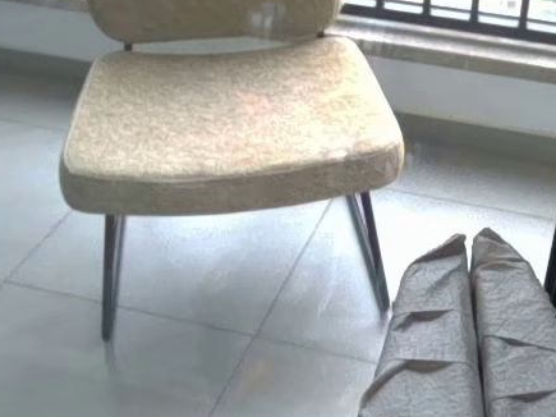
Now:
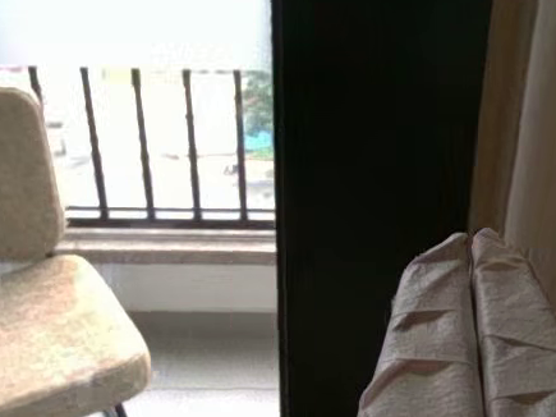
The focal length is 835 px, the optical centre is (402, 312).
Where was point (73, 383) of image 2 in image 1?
[327, 160]
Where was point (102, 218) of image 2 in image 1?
[378, 7]
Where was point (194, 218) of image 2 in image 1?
[470, 20]
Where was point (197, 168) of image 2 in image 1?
out of view
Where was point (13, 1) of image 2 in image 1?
out of view
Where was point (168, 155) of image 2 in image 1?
out of view
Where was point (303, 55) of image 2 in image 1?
out of view
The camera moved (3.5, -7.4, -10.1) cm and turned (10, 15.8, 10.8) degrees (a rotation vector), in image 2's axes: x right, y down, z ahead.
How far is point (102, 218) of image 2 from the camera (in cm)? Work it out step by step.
Match in image 1: (378, 7)
Lens distortion: small
Without the rotation = (378, 7) rotated by (-10, -15.8, -10.8) degrees = (102, 184)
Shift in y = 184 − 218 = -34 px
Pixels from centre = 184 − 312 = -128 px
Depth = (focal length × move down − pixels from centre × move ahead) / shift = (835 × (-7.4) − (-128) × (-10.1)) / (-34) = (-6179 − 1292.8) / (-34) = -7471.8 / (-34) = 219.8 cm
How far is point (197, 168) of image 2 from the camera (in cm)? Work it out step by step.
Match in image 1: out of view, so can't triangulate
Depth ≈ 213.5 cm
